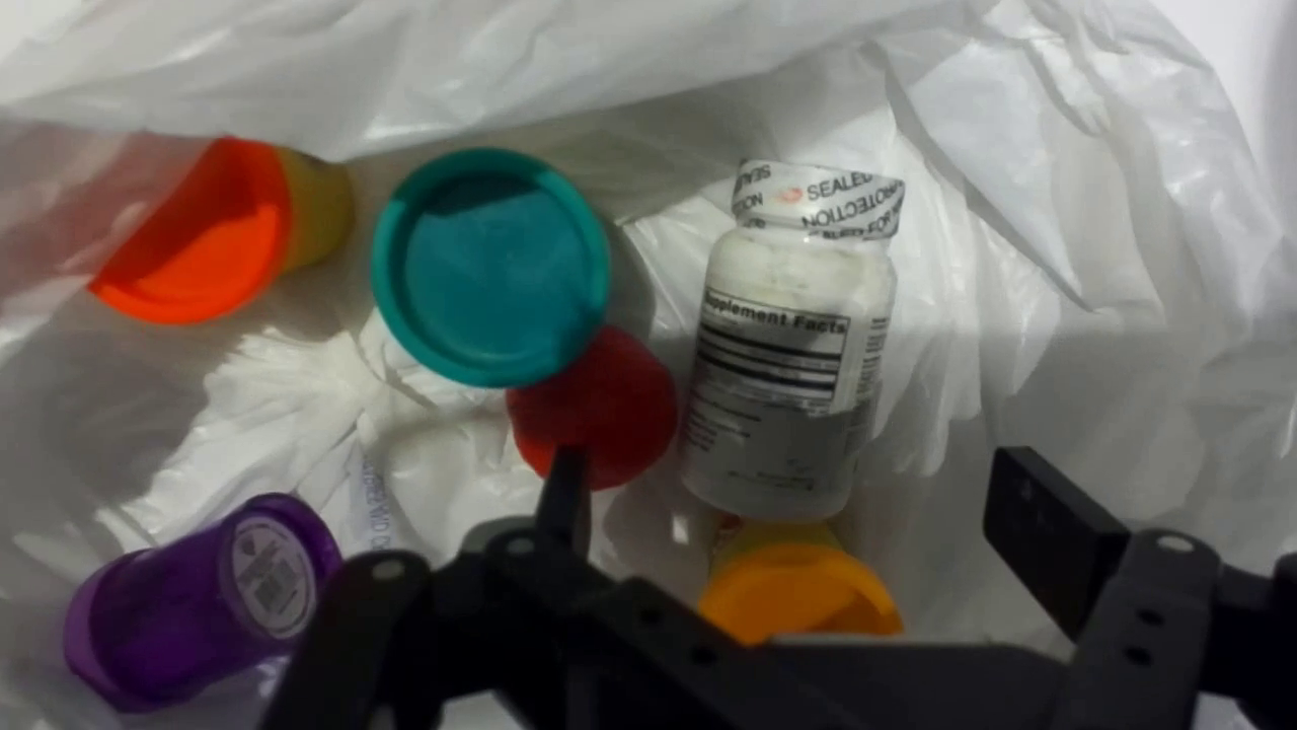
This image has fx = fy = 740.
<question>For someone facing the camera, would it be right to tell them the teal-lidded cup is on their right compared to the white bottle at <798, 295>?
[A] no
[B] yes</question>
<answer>[B]</answer>
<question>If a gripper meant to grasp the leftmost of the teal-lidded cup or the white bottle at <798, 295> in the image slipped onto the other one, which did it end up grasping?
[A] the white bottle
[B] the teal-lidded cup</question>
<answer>[A]</answer>
